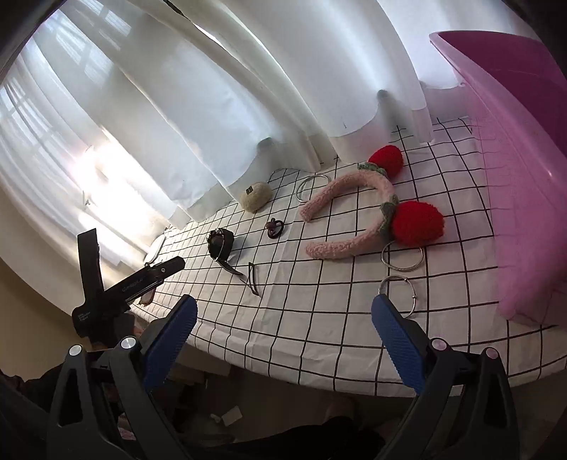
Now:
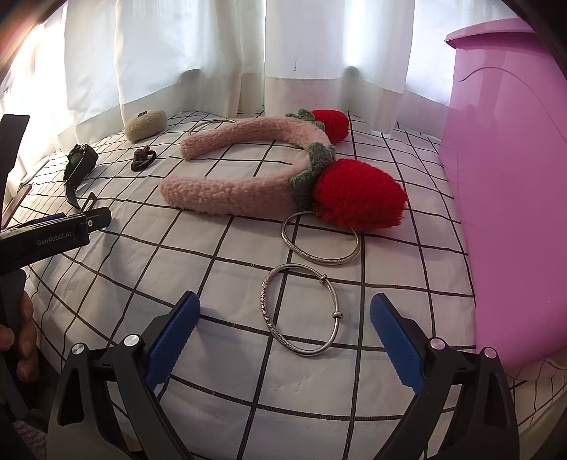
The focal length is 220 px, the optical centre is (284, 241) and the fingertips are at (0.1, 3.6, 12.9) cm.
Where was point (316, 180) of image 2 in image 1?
[391, 223]
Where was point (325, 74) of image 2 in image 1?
[367, 118]
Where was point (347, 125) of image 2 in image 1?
[401, 151]
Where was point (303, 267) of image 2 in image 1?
[396, 276]
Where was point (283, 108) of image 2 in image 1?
[351, 154]
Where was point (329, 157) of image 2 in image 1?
[394, 207]
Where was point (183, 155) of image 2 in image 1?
[304, 219]
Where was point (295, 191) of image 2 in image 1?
[382, 235]
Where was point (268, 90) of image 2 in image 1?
[333, 144]
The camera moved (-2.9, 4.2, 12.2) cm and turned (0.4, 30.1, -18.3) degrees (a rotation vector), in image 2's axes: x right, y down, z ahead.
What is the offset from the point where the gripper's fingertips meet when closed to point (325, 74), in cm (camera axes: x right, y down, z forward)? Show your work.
In image 1: (367, 118)
Lens distortion: too large to triangulate
Depth ≈ 21.5 cm
Right of the camera ≈ 5.2 cm
Down from the camera ≈ -21.3 cm
Offset = (right, down, depth) - fingertips = (5.2, -21.3, 21.5) - (0.1, 3.6, 12.9) = (5.1, -24.9, 8.6) cm
Is that point where the fingertips would close? no
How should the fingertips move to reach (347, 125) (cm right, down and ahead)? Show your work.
In image 1: (401, 151)
Lens distortion: too large to triangulate
Depth ≈ 22.2 cm
Right of the camera ≈ 7.4 cm
Down from the camera ≈ -13.5 cm
Offset = (right, down, depth) - fingertips = (7.4, -13.5, 22.2) - (0.1, 3.6, 12.9) = (7.3, -17.1, 9.3) cm
Is that point where the fingertips would close? no
